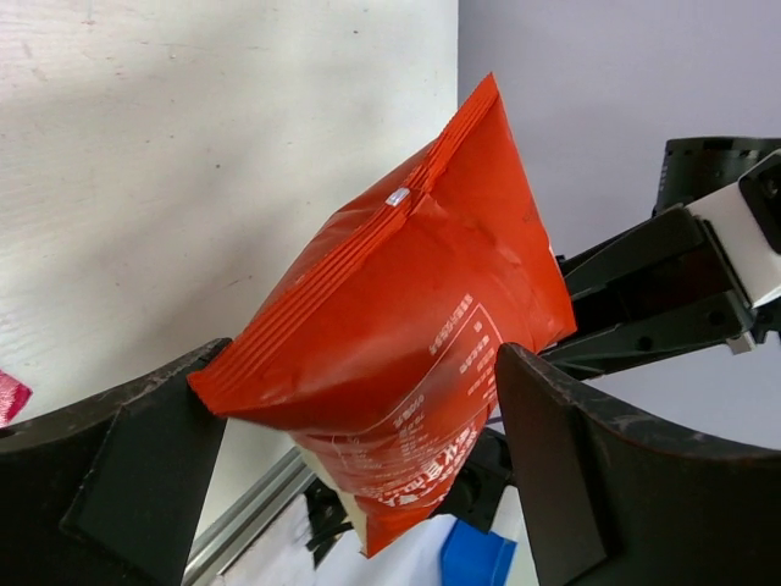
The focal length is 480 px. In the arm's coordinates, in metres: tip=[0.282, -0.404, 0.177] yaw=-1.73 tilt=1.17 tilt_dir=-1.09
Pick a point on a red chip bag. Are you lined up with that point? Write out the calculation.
Red chip bag: pixel (364, 357)
Where the gripper would land, going straight down: (76, 287)
Error right in the picture ≈ -0.021 m, ignoring height (the point only appears right of the landing spot because of the viewpoint)
Error up in the picture ≈ 0.009 m, ignoring height (the point only appears below the landing spot because of the viewpoint)
Picture right, in the arm's axes = (cos(yaw), sin(yaw)) = (cos(-1.73), sin(-1.73)) = (-0.159, -0.987)
Picture up, in the arm's axes = (-sin(yaw), cos(yaw)) = (0.987, -0.159)
Move = error right × picture right + error up × picture up = -0.021 × (-0.159, -0.987) + 0.009 × (0.987, -0.159) = (0.012, 0.019) m
Target = tip + move = (0.282, -0.404) + (0.012, 0.019) = (0.294, -0.385) m
Distance to move = √(0.012² + 0.019²) = 0.022 m
Lined up (within 0.02 m)? 0.022 ≥ 0.02, so no
